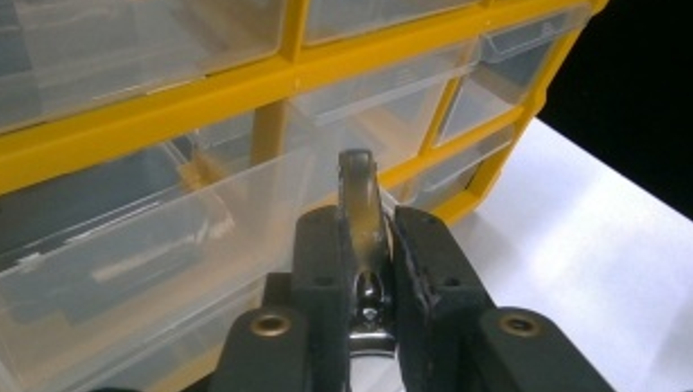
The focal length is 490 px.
What distance separates point (420, 266) from point (396, 334)? In centimeters, please. 1.4
Quick one: depth of point (420, 266)? In centimeters, please. 8.4
point (396, 334) vs point (53, 68), which is further away point (53, 68)
Work out whether point (53, 294) or point (576, 390) is the more distant one. point (53, 294)
